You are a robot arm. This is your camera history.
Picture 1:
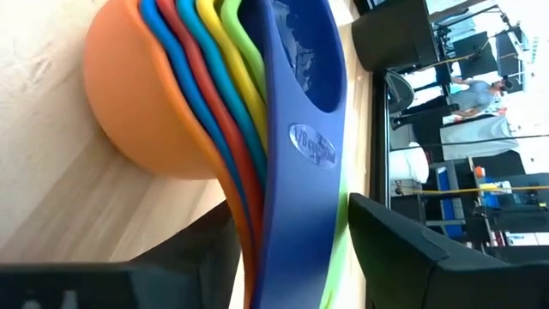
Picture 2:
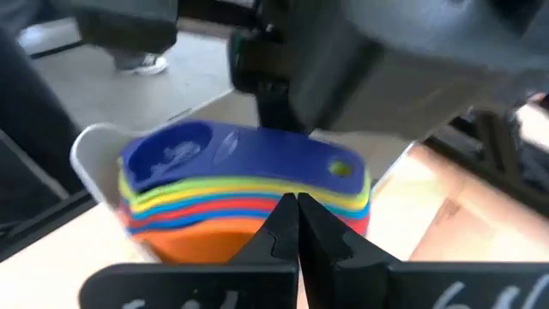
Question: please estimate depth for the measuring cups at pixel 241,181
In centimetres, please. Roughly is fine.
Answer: 13

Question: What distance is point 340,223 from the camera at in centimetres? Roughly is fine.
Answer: 8

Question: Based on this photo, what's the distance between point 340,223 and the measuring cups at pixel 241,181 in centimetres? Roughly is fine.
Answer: 6

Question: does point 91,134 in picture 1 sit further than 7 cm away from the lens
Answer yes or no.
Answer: Yes

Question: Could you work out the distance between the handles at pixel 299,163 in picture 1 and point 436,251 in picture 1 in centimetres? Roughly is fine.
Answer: 4

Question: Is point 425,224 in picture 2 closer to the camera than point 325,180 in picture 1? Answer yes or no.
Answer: No

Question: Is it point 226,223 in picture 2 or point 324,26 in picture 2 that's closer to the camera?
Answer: point 324,26 in picture 2

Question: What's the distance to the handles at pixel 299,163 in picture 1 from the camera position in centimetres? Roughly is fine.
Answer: 7

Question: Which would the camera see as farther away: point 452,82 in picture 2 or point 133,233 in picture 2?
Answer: point 133,233 in picture 2

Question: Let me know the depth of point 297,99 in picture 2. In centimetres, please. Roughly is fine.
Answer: 8

